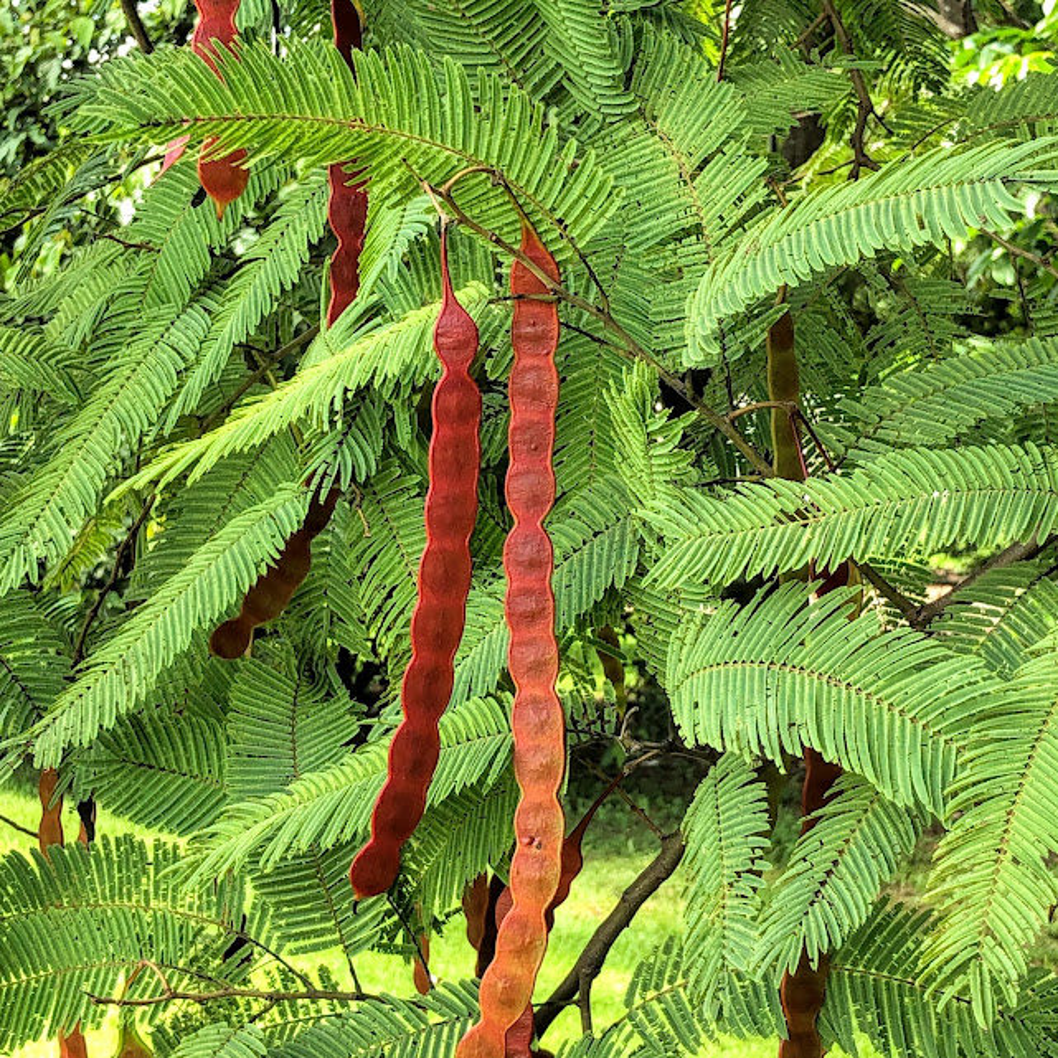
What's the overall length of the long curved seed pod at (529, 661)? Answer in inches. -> Approximately 6.7in
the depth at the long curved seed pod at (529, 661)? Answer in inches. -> Approximately 17.1in
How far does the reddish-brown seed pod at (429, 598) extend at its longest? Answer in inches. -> Approximately 5.3in
